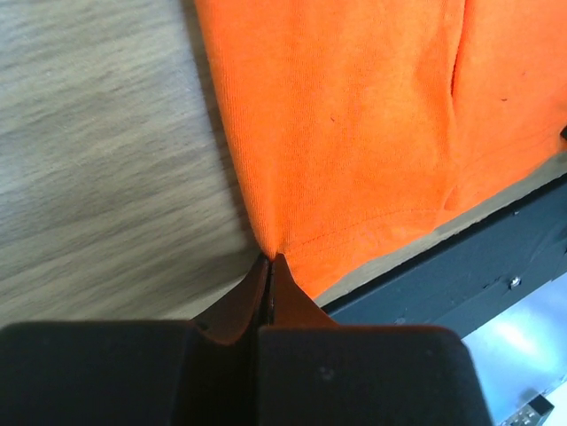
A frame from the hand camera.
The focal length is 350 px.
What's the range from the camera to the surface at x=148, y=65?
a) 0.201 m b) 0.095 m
b
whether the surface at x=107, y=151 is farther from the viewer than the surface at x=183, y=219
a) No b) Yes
a
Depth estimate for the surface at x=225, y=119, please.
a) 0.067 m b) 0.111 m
b
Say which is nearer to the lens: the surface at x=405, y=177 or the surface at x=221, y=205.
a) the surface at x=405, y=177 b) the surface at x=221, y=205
b
